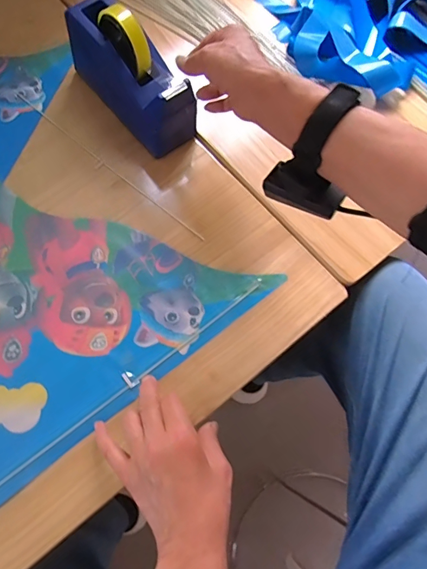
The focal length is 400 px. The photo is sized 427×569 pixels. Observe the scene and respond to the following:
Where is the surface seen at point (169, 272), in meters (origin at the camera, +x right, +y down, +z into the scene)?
(-0.057, -0.016, 0.478)

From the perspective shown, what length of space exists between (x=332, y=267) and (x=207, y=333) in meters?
0.17

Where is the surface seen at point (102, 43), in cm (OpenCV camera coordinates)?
(-13.6, -29.2, 45.6)

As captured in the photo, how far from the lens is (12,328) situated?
43.2cm

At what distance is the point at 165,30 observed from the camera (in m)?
0.59

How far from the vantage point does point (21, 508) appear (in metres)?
0.39

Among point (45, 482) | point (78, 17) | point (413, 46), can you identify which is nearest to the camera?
point (45, 482)

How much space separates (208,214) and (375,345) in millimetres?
247

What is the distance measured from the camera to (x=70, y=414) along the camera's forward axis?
0.41 meters

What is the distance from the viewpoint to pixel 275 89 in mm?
338

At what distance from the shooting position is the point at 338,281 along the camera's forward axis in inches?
19.79

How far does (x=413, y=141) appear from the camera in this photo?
298 mm

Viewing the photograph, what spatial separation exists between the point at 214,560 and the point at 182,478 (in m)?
0.06

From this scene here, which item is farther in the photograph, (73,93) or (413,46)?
(413,46)

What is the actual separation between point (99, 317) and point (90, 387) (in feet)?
0.26

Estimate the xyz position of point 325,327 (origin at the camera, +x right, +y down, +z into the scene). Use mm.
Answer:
(143, 56, 570)

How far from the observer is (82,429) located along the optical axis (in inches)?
15.87

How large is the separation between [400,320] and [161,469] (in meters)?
0.31

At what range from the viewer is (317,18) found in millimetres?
573

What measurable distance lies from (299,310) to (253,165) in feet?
0.64

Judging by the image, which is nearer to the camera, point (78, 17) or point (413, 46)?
point (78, 17)

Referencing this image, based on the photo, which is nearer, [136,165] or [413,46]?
[136,165]

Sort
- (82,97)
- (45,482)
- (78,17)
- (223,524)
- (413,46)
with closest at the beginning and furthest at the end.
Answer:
1. (223,524)
2. (45,482)
3. (78,17)
4. (82,97)
5. (413,46)
